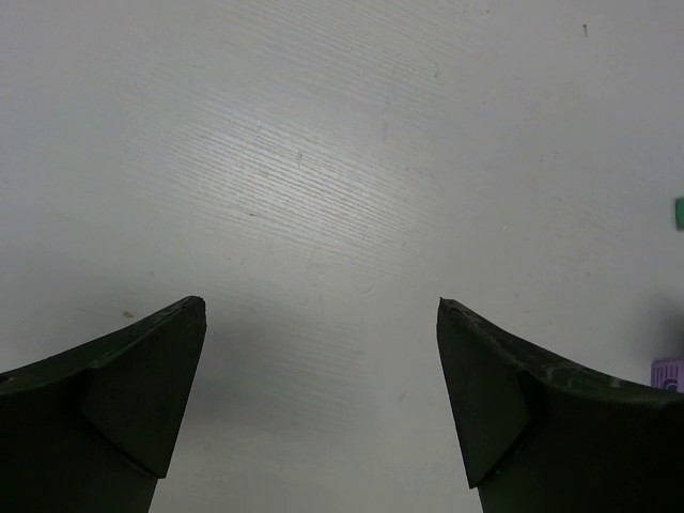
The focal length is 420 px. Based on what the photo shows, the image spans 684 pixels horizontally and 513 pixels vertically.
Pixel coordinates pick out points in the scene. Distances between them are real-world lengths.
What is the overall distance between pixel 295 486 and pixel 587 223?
30.9cm

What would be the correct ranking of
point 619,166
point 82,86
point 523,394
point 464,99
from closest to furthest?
point 523,394, point 82,86, point 464,99, point 619,166

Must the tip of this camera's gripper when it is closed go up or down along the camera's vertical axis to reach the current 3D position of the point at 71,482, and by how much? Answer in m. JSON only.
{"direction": "down", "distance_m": 0.024}

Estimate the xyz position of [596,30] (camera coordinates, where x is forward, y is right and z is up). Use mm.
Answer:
(339, 215, 188)

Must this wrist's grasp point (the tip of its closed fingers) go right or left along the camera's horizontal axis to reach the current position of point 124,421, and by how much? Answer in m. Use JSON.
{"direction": "left", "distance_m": 0.042}

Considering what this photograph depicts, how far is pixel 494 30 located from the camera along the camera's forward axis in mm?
317

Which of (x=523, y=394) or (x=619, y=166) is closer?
(x=523, y=394)

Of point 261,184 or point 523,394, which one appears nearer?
point 523,394

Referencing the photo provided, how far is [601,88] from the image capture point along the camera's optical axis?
1.124 ft

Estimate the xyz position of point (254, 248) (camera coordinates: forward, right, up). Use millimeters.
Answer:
(283, -53, 8)

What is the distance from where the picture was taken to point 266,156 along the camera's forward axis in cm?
28.2

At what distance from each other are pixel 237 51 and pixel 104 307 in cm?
18.6

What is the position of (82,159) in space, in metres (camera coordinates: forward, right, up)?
(0.256, -0.155, 0.062)

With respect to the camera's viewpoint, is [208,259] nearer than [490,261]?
Yes

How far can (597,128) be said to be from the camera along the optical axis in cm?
34.4

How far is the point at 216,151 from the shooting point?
0.274 meters

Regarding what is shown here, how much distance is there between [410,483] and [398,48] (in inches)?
12.73

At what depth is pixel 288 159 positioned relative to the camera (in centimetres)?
28.6

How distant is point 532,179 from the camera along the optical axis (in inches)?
13.04

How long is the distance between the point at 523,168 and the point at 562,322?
0.429ft

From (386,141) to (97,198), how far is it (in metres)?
0.195

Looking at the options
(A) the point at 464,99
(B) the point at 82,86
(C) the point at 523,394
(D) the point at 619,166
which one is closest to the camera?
(C) the point at 523,394

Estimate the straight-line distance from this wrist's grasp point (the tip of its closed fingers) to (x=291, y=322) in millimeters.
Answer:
146

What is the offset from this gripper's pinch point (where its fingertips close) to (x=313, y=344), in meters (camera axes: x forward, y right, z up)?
(0.146, -0.009, -0.042)

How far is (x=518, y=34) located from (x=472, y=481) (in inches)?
13.10

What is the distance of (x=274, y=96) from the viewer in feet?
0.924

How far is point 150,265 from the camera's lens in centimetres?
26.8
